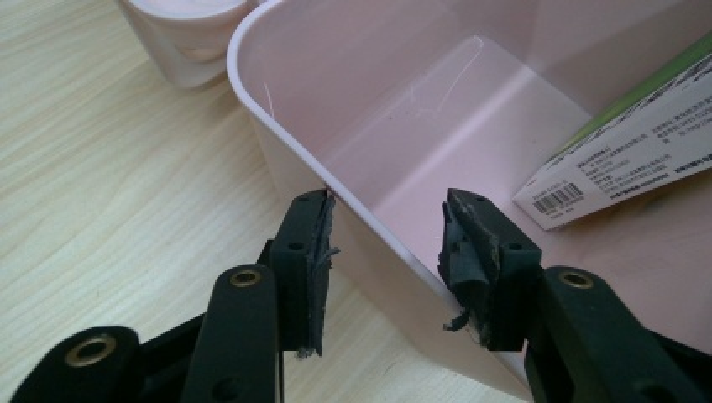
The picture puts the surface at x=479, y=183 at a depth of 24 centimeters.
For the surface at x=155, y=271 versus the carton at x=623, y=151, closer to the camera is the carton at x=623, y=151.
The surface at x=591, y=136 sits 17 centimeters from the camera.
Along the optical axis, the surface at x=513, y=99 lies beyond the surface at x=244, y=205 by 4 centimeters.
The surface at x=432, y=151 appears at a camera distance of 24 centimeters.
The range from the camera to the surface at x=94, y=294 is 20 centimeters.
